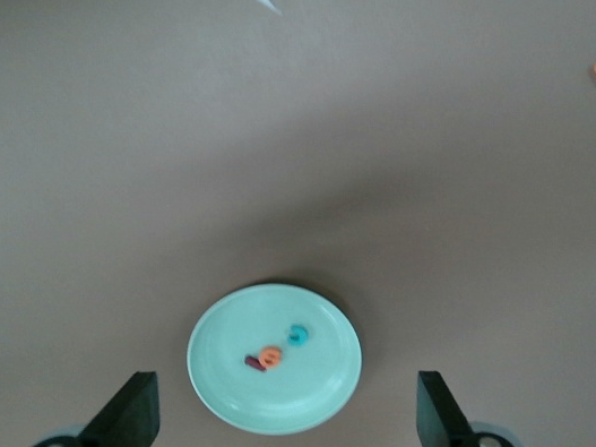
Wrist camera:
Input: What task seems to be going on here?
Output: The gripper may be picking up small colourful pieces from the dish or placing them onto it.
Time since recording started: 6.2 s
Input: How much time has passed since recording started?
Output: 6.2 seconds have passed since recording started.
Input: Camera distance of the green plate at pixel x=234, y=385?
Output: Its depth is about 53.1cm.
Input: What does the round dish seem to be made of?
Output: It looks like smooth, slightly shiny plastic or glazed ceramic.
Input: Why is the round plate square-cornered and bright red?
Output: It isn't; the plate is round and pale turquoise.
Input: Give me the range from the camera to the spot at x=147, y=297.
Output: That's 50.3cm.
